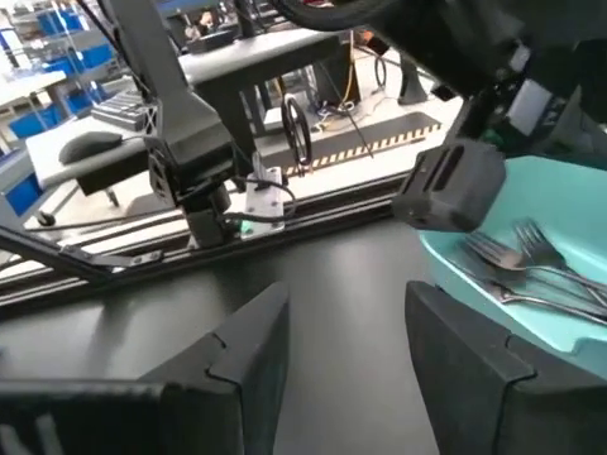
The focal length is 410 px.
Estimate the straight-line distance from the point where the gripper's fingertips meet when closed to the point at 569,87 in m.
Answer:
0.15

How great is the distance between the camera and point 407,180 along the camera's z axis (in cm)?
20.7

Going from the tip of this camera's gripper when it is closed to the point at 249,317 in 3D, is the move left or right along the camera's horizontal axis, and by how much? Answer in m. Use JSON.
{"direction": "left", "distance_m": 0.023}

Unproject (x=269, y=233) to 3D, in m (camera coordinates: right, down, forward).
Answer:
(-0.039, 0.007, 0.476)

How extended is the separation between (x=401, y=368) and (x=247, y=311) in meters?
0.24

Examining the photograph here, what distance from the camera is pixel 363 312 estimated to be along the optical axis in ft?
1.15

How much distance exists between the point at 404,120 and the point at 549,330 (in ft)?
9.93

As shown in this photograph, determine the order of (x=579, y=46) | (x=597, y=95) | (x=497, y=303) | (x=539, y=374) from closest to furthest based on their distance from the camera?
(x=539, y=374) < (x=579, y=46) < (x=597, y=95) < (x=497, y=303)

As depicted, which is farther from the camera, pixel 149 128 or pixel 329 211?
pixel 329 211

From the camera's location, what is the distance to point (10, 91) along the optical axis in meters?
2.01

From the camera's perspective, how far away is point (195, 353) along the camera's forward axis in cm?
6.8

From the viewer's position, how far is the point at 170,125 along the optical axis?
39.5cm

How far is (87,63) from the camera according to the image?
186.35 inches

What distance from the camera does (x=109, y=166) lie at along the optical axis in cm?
81.5

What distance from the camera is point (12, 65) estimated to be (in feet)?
6.97

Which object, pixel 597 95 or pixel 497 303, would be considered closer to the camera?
pixel 597 95

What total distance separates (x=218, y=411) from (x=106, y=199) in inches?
132.24

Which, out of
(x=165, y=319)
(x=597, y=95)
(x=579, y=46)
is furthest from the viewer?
(x=165, y=319)

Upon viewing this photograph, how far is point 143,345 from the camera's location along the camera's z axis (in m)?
0.38

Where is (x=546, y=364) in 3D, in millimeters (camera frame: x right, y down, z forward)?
(38, 21, 62)

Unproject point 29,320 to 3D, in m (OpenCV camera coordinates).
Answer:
(-0.315, 0.107, 0.473)

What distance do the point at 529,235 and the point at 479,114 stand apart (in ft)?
0.72

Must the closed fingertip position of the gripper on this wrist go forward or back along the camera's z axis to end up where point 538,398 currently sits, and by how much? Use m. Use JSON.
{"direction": "back", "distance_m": 0.056}

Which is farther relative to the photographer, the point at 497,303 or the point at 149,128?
the point at 149,128

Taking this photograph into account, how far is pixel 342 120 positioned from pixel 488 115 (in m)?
3.34

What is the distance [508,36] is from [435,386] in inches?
5.92

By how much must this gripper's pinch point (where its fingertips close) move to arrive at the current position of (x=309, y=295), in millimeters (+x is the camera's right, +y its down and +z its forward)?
(-7, 45, 282)
